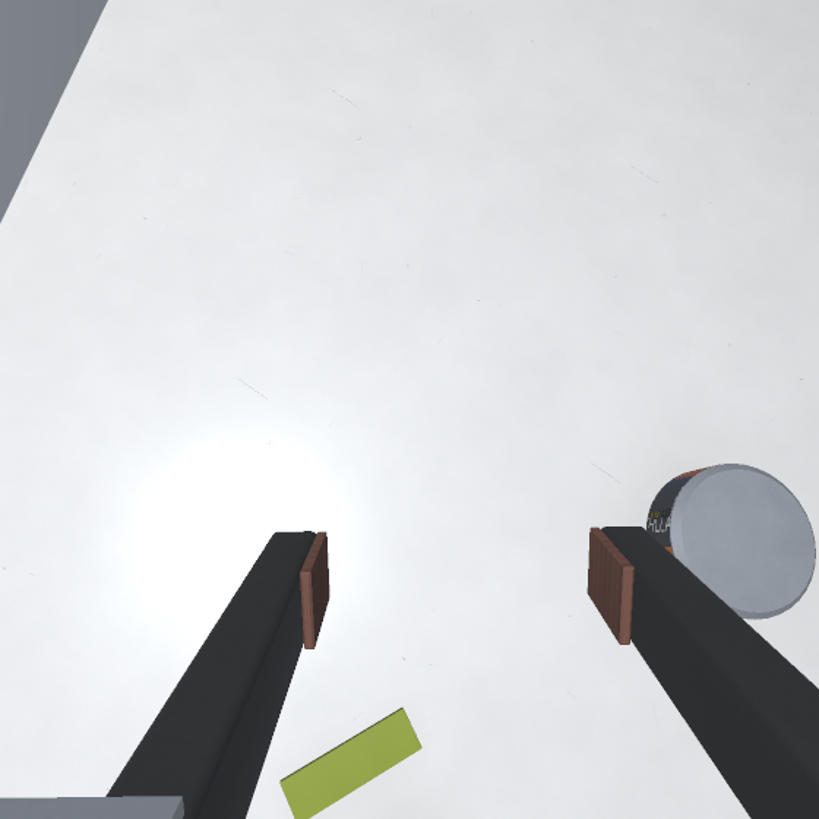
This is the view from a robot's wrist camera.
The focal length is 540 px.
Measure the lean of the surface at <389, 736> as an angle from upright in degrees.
90
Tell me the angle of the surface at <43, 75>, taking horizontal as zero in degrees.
90
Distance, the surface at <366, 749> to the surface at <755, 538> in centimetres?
24.0
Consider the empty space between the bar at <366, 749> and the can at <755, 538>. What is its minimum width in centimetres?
16.6
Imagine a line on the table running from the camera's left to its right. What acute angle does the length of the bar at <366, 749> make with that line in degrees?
28
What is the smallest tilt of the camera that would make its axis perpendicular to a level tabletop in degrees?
15
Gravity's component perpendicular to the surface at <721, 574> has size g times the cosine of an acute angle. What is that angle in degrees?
0
